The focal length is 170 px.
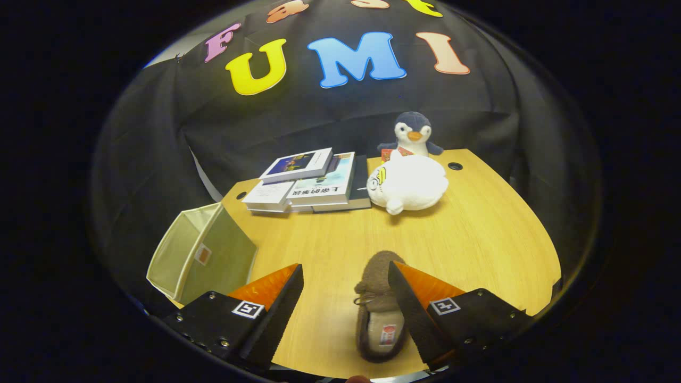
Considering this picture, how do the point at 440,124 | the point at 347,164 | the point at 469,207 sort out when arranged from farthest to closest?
the point at 440,124 > the point at 347,164 > the point at 469,207

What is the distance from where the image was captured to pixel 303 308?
263mm

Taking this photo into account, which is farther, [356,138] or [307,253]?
[356,138]

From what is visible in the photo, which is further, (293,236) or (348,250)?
(293,236)

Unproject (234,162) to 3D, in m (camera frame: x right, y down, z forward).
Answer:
(-0.612, -0.226, 0.808)

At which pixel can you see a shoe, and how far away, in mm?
[380,309], 192 mm

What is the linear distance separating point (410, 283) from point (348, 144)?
0.728 meters

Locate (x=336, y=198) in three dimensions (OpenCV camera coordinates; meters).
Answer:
(-0.023, 0.001, 0.429)

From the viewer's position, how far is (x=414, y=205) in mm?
362

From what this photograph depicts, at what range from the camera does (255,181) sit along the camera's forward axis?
0.755 metres

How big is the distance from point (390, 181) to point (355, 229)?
0.147 meters

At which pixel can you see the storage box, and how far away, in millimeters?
(205, 255), 222 millimeters

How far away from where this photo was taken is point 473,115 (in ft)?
1.717

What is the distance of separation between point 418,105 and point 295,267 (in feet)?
2.440

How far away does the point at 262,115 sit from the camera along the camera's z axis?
651mm

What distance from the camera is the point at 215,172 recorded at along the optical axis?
84.4cm

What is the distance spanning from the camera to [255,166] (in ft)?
2.701

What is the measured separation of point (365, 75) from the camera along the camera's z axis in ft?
1.697

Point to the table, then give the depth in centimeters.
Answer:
[478,239], 28.0 centimeters

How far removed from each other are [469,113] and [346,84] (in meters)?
0.542
